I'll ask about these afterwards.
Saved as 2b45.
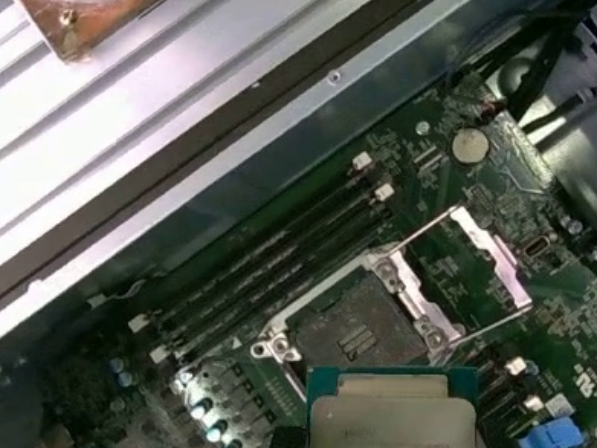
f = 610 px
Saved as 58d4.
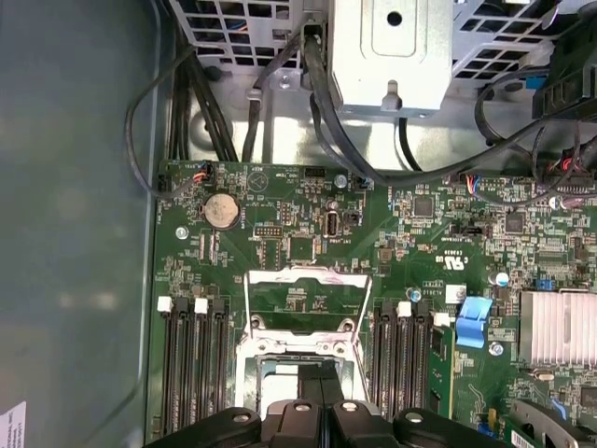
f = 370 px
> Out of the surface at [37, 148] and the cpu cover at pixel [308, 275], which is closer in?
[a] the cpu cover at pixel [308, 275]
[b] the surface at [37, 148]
b
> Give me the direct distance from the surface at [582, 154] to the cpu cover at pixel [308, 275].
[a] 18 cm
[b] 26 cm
a
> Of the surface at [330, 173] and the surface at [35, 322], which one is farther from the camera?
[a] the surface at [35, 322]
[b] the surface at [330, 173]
b
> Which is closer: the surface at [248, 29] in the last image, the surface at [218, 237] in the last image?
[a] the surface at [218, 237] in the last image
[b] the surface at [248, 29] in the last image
b
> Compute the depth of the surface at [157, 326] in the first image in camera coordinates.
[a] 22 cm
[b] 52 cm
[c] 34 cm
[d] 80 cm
c
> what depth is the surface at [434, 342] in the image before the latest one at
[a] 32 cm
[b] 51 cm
a
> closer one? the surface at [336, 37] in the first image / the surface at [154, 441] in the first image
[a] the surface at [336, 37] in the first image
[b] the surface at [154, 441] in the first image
a
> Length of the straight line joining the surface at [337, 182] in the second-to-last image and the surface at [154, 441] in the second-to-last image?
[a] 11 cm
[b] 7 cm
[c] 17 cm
c
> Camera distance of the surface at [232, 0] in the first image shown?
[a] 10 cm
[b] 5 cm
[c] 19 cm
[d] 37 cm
d
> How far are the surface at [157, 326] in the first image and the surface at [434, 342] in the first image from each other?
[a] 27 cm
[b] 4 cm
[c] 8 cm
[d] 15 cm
d
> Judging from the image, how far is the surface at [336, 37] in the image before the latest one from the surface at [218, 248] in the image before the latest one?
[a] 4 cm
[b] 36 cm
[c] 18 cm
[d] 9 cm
c
